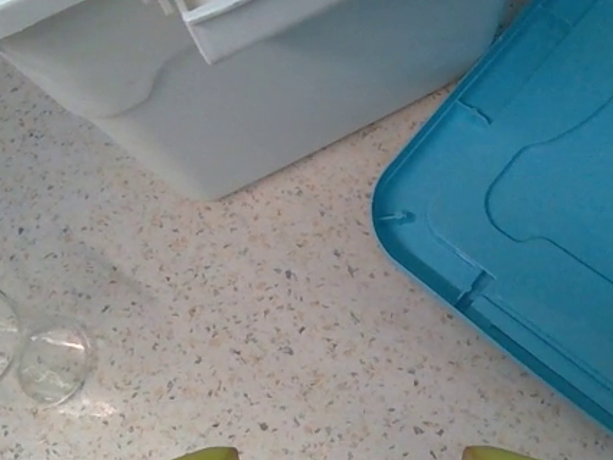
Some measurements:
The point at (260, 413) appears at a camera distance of 261 mm.
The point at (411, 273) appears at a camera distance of 261 mm.
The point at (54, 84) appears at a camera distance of 186 mm.
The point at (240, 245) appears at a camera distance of 295 mm.
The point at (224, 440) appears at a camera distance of 259 mm.
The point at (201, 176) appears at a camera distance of 271 mm.
